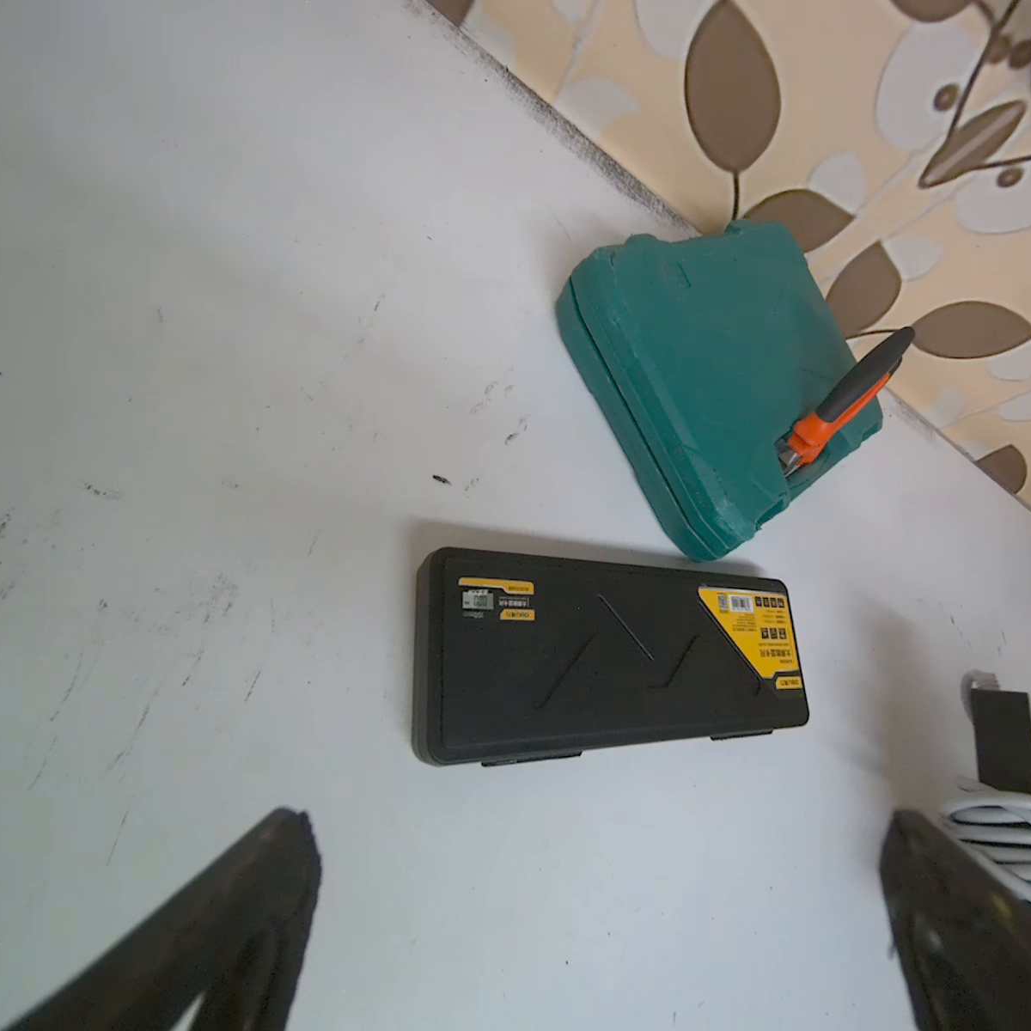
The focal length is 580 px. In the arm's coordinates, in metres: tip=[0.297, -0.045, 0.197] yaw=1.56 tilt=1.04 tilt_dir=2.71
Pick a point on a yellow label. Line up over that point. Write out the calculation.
Yellow label: pixel (751, 613)
Where the gripper would land: (340, 816)
Gap right in the picture ≈ 0.218 m
Gap up in the picture ≈ 0.103 m
Picture right, in the arm's axes = (cos(yaw), sin(yaw)) = (cos(1.56), sin(1.56)) = (0.011, 1.000)
Picture up, in the arm's axes = (-sin(yaw), cos(yaw)) = (-1.000, 0.011)
Move = gap right × picture right + gap up × picture up = 0.218 × (0.011, 1.000) + 0.103 × (-1.000, 0.011) = (-0.101, 0.219) m
Goal = tip + move = (0.297, -0.045) + (-0.101, 0.219) = (0.196, 0.174) m
Length of the move = √((-0.101)² + 0.219²) = 0.241 m
Lined up to begin with (within 0.02 m)? 0.241 ≥ 0.02, so no
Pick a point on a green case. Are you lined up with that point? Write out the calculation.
Green case: pixel (699, 331)
Where the gripper would land: (340, 816)
Gap right in the picture ≈ 0.157 m
Gap up in the picture ≈ 0.258 m
Picture right, in the arm's axes = (cos(yaw), sin(yaw)) = (cos(1.56), sin(1.56)) = (0.011, 1.000)
Picture up, in the arm's axes = (-sin(yaw), cos(yaw)) = (-1.000, 0.011)
Move = gap right × picture right + gap up × picture up = 0.157 × (0.011, 1.000) + 0.258 × (-1.000, 0.011) = (-0.256, 0.160) m
Goal = tip + move = (0.297, -0.045) + (-0.256, 0.160) = (0.041, 0.115) m
Length of the move = √((-0.256)² + 0.160²) = 0.302 m
Lined up (within 0.02 m)? 0.302 ≥ 0.02, so no
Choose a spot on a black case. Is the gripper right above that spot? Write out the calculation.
Black case: pixel (596, 660)
Where the gripper would land: (340, 816)
Gap right in the picture ≈ 0.104 m
Gap up in the picture ≈ 0.064 m
Picture right, in the arm's axes = (cos(yaw), sin(yaw)) = (cos(1.56), sin(1.56)) = (0.011, 1.000)
Picture up, in the arm's axes = (-sin(yaw), cos(yaw)) = (-1.000, 0.011)
Move = gap right × picture right + gap up × picture up = 0.104 × (0.011, 1.000) + 0.064 × (-1.000, 0.011) = (-0.063, 0.105) m
Goal = tip + move = (0.297, -0.045) + (-0.063, 0.105) = (0.234, 0.060) m
Length of the move = √((-0.063)² + 0.105²) = 0.122 m
Lined up (within 0.02 m)? 0.122 ≥ 0.02, so no
